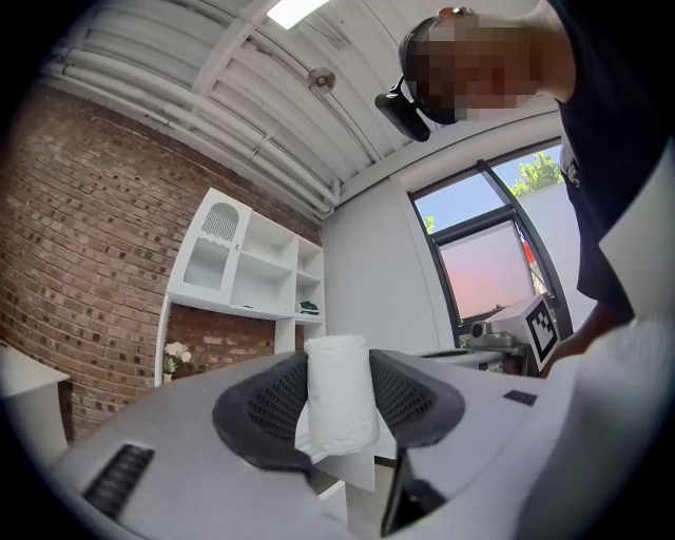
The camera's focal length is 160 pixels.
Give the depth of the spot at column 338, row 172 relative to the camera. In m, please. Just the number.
1.85
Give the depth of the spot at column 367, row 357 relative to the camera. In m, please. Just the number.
0.10
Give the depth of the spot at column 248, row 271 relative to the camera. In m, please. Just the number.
1.10
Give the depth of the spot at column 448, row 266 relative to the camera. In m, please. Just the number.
1.31
